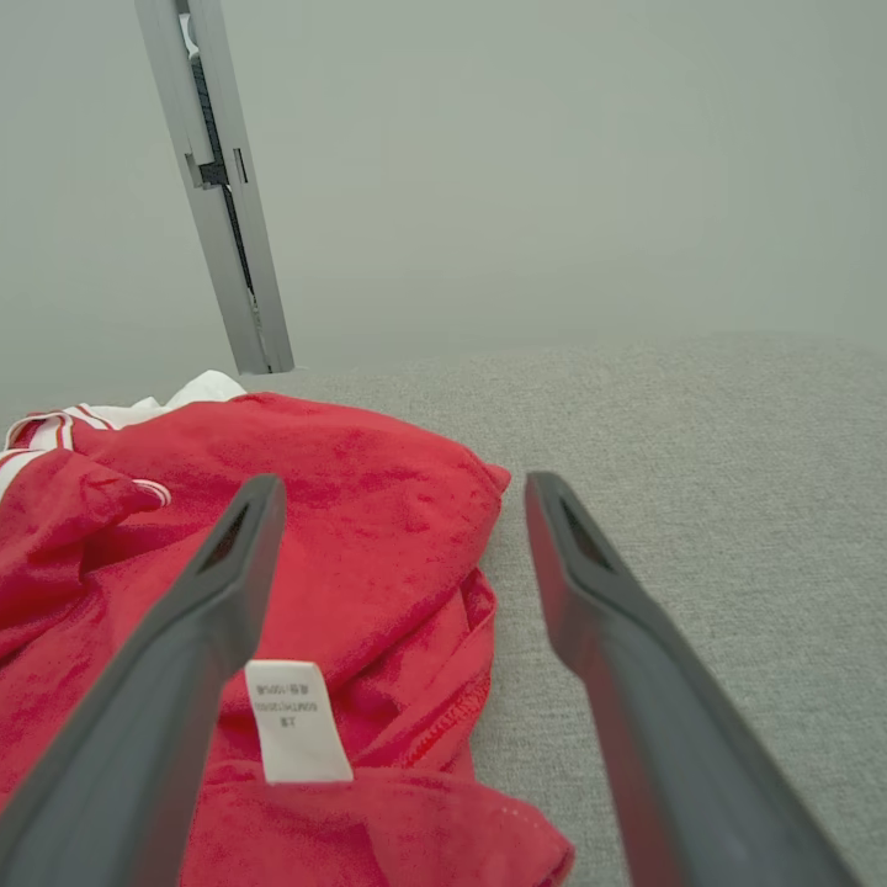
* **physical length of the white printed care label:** 3 cm
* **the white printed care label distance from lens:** 15 cm
